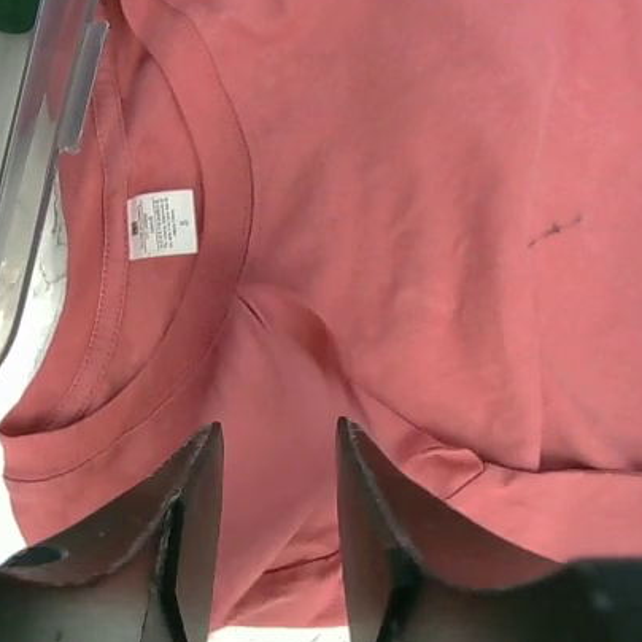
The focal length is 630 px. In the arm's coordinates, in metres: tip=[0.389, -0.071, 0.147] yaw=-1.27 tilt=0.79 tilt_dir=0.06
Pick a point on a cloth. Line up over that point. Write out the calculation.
Cloth: at (491, 212)
Going straight down, the gripper lands at: (211, 368)
Offset right in the picture ≈ 0.136 m
Offset up in the picture ≈ 0.070 m
Picture right, in the arm's axes = (cos(yaw), sin(yaw)) = (cos(-1.27), sin(-1.27)) = (0.296, -0.955)
Picture up, in the arm's axes = (-sin(yaw), cos(yaw)) = (0.955, 0.296)
Move = offset right × picture right + offset up × picture up = 0.136 × (0.296, -0.955) + 0.070 × (0.955, 0.296) = (0.107, -0.109) m
Goal = tip + move = (0.389, -0.071) + (0.107, -0.109) = (0.496, -0.180) m
Distance to move = √(0.107² + (-0.109)²) = 0.153 m
Lined up already (within 0.02 m)? 0.153 ≥ 0.02, so no
